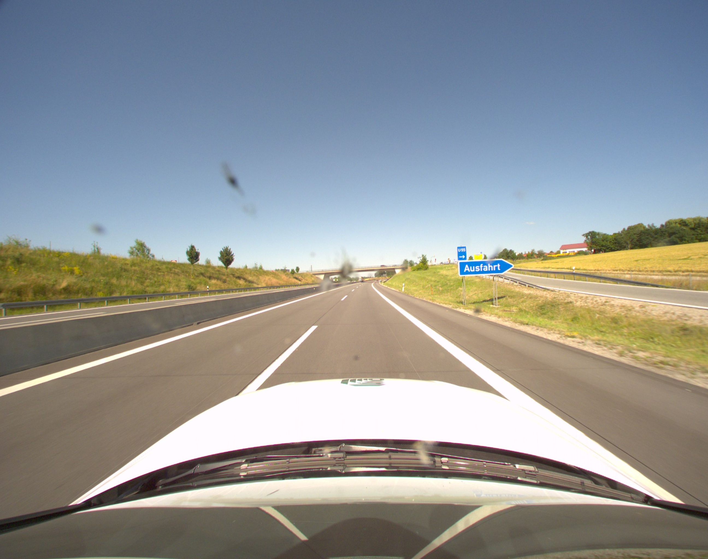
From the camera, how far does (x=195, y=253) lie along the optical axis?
4407 cm

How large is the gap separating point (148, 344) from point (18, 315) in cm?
1766

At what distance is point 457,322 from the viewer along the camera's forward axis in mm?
9197

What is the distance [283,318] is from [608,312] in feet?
40.5

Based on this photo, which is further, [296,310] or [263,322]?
[296,310]

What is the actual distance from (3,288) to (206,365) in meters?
26.1

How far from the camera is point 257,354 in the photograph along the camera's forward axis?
17.9ft

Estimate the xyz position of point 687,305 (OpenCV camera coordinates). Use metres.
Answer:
(11.33, 0.92, 9.12)

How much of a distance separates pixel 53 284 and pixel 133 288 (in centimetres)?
649

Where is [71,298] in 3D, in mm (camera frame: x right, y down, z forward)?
(-24131, 1690, 22205)

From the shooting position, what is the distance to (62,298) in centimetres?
2162

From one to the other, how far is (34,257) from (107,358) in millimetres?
31344

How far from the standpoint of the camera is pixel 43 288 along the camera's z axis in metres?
21.3

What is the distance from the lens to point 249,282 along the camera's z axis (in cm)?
5967

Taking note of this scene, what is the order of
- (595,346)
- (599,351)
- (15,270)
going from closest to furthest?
(599,351) → (595,346) → (15,270)

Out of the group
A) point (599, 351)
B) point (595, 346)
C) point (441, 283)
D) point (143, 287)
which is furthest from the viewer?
point (441, 283)

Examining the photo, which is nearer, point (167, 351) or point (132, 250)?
point (167, 351)

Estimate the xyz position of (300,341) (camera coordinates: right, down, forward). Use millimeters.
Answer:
(-1493, 1611, 6814)

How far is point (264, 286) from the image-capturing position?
63104mm

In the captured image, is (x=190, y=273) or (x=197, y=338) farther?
(x=190, y=273)

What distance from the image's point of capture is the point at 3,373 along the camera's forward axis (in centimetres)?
455

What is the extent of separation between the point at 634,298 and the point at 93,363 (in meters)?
17.9

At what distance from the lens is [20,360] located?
4.81 metres
